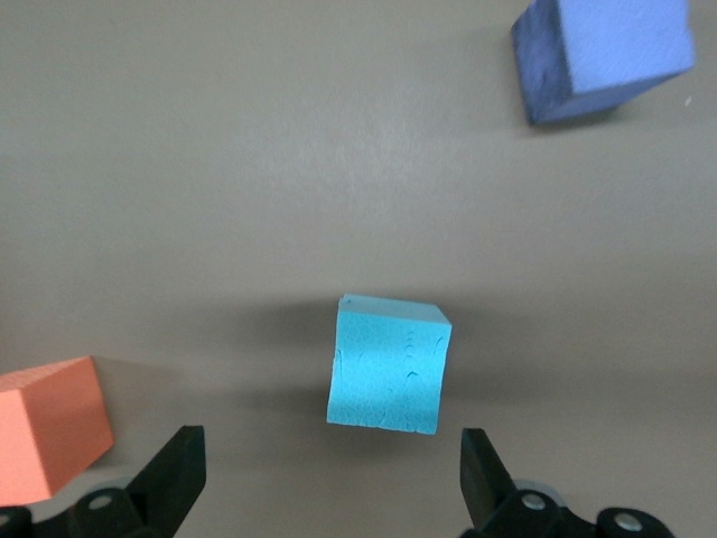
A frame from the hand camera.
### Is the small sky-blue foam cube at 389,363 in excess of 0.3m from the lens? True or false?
False.

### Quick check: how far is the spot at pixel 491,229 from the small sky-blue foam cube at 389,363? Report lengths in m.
0.111

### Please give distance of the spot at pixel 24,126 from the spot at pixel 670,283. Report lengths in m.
0.417

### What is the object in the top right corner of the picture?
A dark blue foam block

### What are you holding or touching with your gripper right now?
Nothing; the gripper's fingers are open and empty.

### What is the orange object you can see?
A foam block

